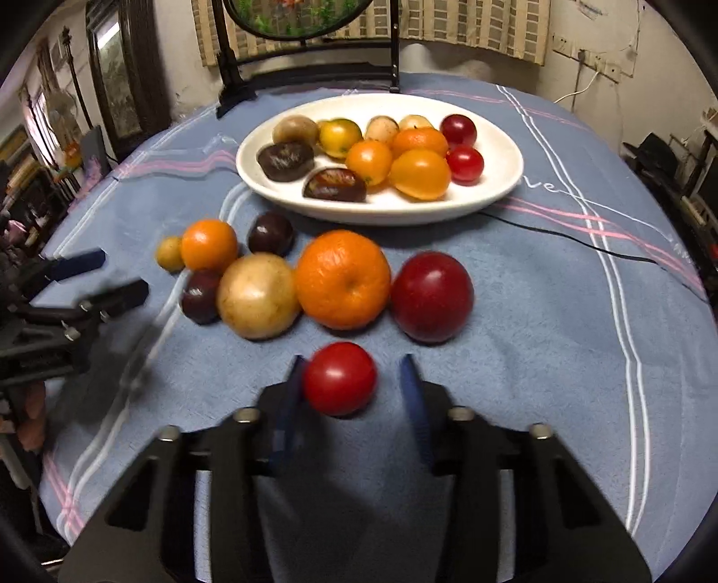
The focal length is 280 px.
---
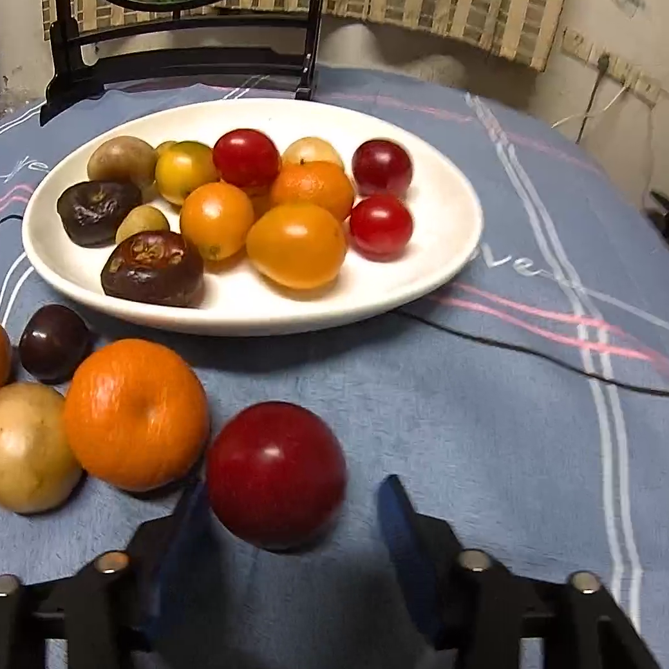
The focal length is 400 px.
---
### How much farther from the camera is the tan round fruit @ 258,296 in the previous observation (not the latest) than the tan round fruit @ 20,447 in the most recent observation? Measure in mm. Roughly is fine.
24 mm

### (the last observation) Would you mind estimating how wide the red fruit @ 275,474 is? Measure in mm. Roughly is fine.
~39 mm

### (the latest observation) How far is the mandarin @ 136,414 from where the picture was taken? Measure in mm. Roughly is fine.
~102 mm

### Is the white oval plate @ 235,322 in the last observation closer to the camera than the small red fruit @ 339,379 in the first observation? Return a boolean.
False

